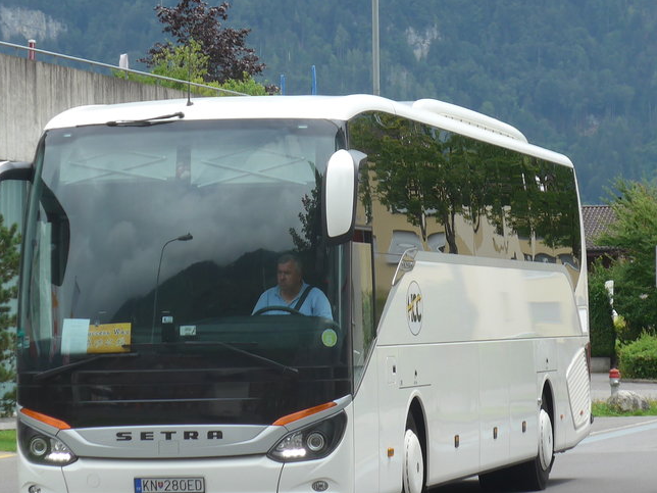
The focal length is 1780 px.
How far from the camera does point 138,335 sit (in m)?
12.6

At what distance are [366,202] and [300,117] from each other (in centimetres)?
85

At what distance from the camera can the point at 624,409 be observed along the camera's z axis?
116ft

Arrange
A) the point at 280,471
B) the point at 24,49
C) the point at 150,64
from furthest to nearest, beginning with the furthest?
1. the point at 150,64
2. the point at 24,49
3. the point at 280,471

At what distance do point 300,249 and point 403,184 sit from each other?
2.02 m

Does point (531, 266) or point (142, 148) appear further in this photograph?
point (531, 266)

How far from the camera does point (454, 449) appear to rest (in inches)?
602

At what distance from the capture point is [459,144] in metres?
16.2

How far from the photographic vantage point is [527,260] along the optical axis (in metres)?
18.3

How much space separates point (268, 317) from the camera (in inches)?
497

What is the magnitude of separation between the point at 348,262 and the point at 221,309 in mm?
971

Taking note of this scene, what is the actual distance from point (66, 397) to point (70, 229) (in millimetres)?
1220

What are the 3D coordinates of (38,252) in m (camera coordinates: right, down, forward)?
(-2.10, 0.04, 12.91)

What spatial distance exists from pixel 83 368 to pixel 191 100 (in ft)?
7.24

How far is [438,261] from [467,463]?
1849 mm

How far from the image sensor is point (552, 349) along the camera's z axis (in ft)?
62.5

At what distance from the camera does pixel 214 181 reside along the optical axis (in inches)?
508

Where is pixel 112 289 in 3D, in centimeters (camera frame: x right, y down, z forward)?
(-153, 30, 1268)

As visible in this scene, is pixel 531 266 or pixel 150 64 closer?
pixel 531 266

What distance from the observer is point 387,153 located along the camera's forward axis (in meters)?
14.2

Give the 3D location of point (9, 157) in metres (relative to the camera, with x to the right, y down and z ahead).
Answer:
(-5.51, -1.53, 30.75)

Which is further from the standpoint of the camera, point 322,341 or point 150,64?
point 150,64

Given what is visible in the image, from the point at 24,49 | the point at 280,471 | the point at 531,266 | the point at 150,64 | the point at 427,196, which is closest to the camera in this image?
the point at 280,471
